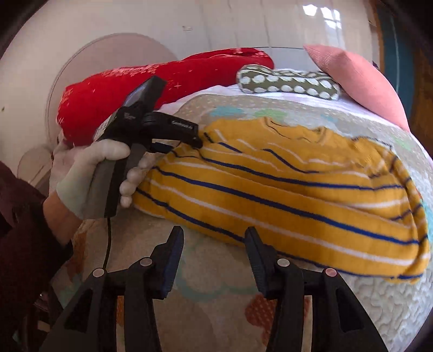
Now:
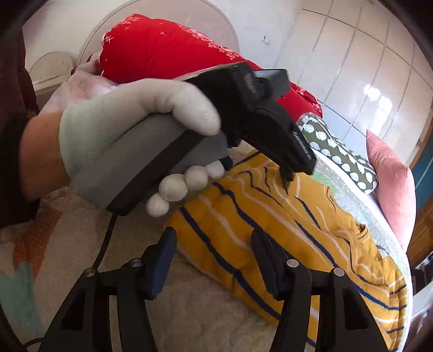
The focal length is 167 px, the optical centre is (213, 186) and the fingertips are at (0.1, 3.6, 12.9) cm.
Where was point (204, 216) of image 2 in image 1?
[158, 192]
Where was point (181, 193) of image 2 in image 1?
[132, 188]
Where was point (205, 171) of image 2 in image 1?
[137, 168]
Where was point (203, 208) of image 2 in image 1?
[154, 187]
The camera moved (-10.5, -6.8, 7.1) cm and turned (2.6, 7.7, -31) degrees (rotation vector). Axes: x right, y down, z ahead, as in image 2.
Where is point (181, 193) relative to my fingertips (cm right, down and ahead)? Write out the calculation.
In image 1: (132, 188)
Lens distortion: too large to triangulate
Estimated depth ~ 11.0 cm
Right of the camera = (x - centre x) * depth / focal length = (181 - 213) * 11.0 / 167 = -2.1 cm
Down from the camera = (y - centre y) * depth / focal length = (193 - 186) * 11.0 / 167 = 0.5 cm
From the fingertips = (right, down, depth) - fingertips = (-2.1, 0.5, 11.0) - (0.1, 3.6, 12.9) = (-2.2, -3.1, -1.9) cm
If I closed now, would that point be between the fingertips? no
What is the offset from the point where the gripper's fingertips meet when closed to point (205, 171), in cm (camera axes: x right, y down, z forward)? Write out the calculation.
In image 1: (137, 168)
Lens distortion: too large to triangulate
Estimated depth ~ 12.1 cm
Right of the camera = (x - centre x) * depth / focal length = (205 - 213) * 12.1 / 167 = -0.6 cm
Down from the camera = (y - centre y) * depth / focal length = (171 - 186) * 12.1 / 167 = -1.1 cm
From the fingertips = (right, down, depth) - fingertips = (-0.6, -1.1, 12.1) - (0.1, 3.6, 12.9) = (-0.7, -4.7, -0.8) cm
If I closed now, would that point be between the fingertips? no
